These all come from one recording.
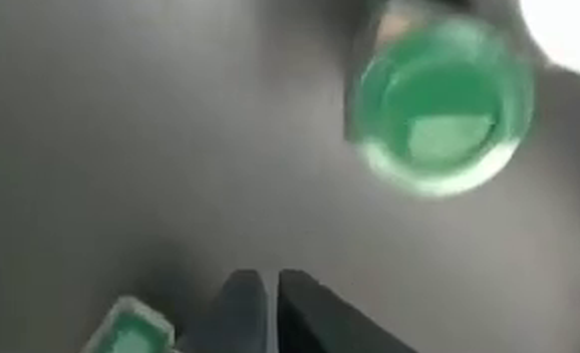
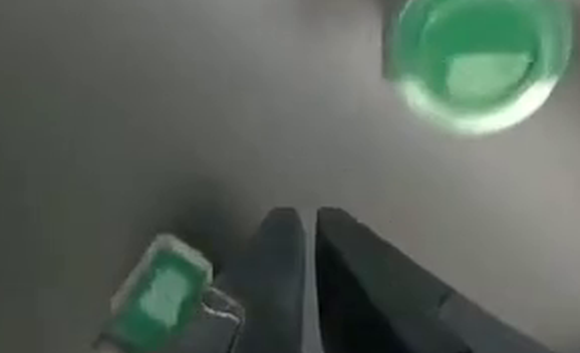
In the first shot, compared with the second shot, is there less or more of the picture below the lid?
less

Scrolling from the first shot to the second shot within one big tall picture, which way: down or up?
down

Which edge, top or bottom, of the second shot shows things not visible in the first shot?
bottom

